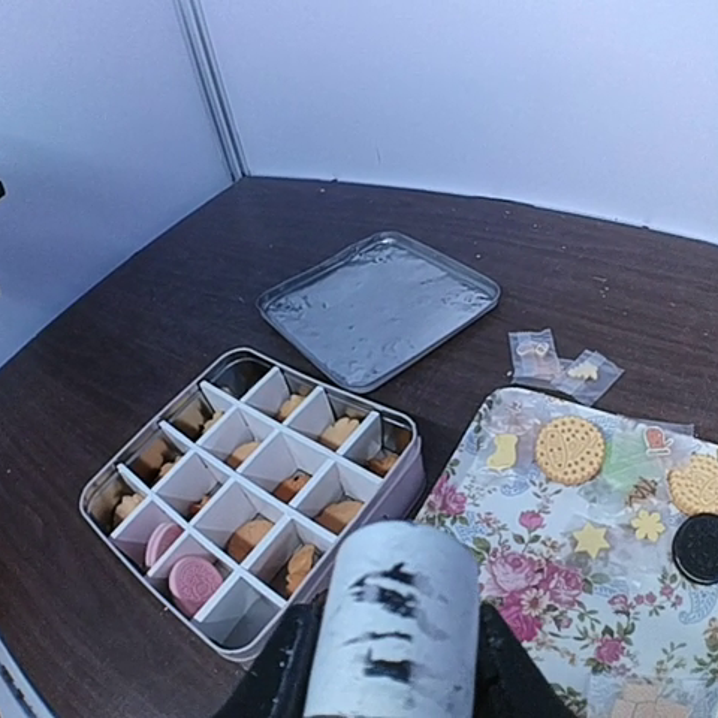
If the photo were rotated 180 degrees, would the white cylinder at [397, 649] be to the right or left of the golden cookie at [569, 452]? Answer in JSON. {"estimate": "right"}
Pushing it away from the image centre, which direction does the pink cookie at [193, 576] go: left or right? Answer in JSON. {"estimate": "left"}
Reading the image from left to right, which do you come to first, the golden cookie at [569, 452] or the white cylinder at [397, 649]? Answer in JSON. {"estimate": "the white cylinder"}
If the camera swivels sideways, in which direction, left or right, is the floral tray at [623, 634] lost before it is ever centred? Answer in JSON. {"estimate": "left"}
